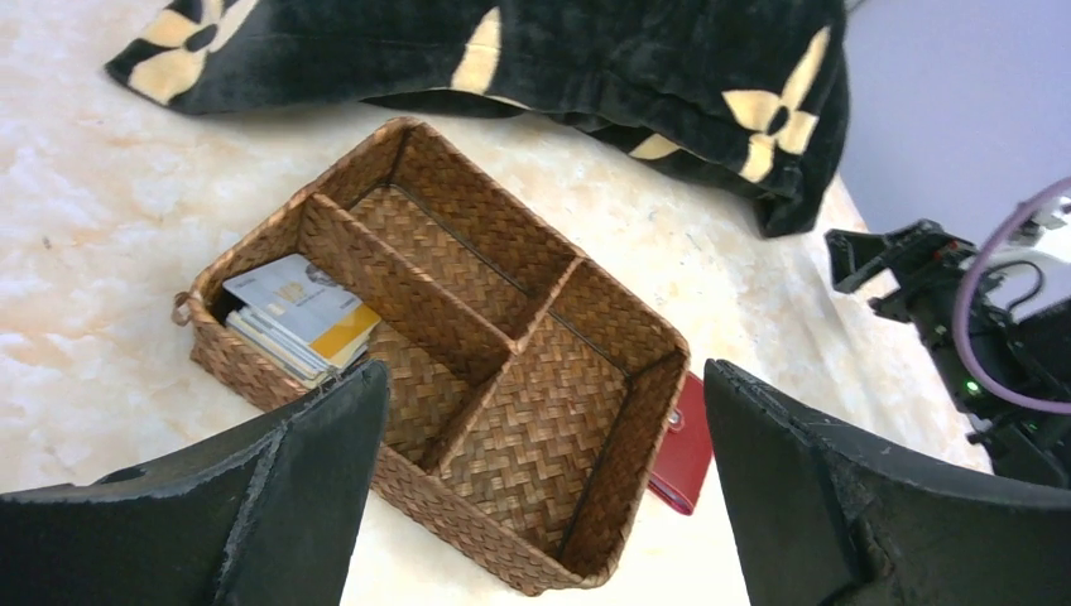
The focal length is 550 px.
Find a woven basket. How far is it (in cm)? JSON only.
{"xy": [537, 362], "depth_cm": 41.9}
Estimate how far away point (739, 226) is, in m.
0.626
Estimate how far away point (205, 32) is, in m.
0.389
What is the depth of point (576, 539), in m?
0.346
